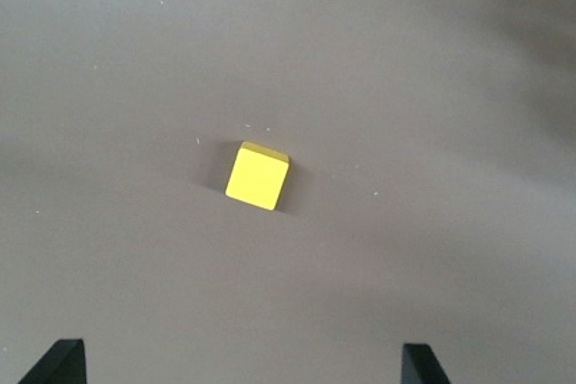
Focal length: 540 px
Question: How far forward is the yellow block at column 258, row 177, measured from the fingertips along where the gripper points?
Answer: 35.7 centimetres.

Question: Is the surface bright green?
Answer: No, it's grey.

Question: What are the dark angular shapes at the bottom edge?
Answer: The gripper's fingers

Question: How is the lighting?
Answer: The lighting is soft and somewhat dim, with faint shadows on the surface.

